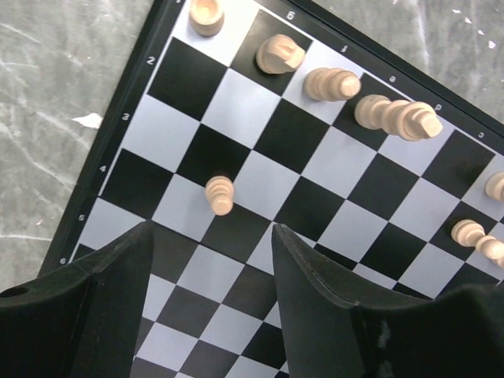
Prompt: If the camera panned right, would the board near [372, 193]'s distance from the centre of the view grow?
Response: No.

Prompt: Which way must the camera pan, left or right, for the board near [372, 193] to leave the frame without ever passing the middle?
Response: Left.

